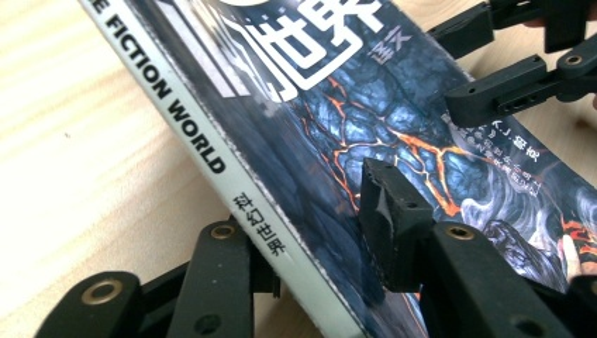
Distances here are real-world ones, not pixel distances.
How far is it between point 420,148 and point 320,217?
9.1 centimetres

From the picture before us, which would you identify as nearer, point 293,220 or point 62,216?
point 293,220

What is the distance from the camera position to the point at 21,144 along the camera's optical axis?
10.7 centimetres

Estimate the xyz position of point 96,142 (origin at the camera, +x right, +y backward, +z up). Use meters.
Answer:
(-0.076, -0.114, 0.010)

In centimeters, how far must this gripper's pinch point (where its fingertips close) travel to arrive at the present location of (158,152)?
6.6

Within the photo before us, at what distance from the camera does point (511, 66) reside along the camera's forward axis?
14.1 centimetres

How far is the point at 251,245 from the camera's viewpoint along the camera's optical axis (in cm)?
7.0

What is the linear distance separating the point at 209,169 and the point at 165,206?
61mm

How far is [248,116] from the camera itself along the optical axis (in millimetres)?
76

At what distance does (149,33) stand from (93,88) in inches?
3.45

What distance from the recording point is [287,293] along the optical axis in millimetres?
109

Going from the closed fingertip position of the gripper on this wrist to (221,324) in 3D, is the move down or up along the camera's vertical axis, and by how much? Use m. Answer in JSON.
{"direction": "down", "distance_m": 0.017}

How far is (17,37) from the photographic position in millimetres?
124

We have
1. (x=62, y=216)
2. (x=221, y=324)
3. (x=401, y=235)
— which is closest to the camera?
(x=221, y=324)

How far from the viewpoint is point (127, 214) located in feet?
0.350

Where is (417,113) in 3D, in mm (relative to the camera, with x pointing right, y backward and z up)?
(63, -162, 30)

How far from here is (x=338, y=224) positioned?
0.087 m

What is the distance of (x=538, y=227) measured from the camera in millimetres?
154

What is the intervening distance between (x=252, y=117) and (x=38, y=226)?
0.081m

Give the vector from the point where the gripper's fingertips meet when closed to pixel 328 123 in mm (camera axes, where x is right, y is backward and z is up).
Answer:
(4, -20, 27)

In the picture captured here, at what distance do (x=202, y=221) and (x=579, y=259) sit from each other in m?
0.182

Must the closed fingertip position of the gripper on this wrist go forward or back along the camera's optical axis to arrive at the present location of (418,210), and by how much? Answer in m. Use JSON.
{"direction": "back", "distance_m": 0.042}

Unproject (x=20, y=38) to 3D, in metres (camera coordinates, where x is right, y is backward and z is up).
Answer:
(-0.114, -0.124, 0.053)

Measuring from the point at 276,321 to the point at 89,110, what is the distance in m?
0.107

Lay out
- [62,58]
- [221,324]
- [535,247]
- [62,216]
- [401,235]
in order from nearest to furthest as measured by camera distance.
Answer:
1. [221,324]
2. [401,235]
3. [62,216]
4. [62,58]
5. [535,247]

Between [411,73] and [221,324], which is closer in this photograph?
[221,324]
